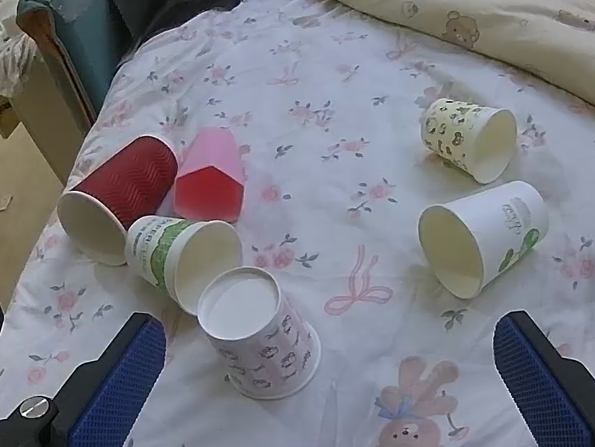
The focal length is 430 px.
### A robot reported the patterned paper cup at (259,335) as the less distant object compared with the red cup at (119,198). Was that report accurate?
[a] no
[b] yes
[b]

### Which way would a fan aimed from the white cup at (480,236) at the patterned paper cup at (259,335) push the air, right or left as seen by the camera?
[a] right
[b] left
[b]

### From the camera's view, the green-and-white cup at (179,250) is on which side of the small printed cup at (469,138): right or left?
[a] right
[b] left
[b]

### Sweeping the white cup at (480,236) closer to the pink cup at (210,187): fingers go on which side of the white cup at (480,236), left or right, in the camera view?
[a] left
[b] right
[b]

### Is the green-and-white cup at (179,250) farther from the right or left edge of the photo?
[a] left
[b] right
[b]

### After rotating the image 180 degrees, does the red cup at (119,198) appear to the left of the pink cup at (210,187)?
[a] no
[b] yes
[a]

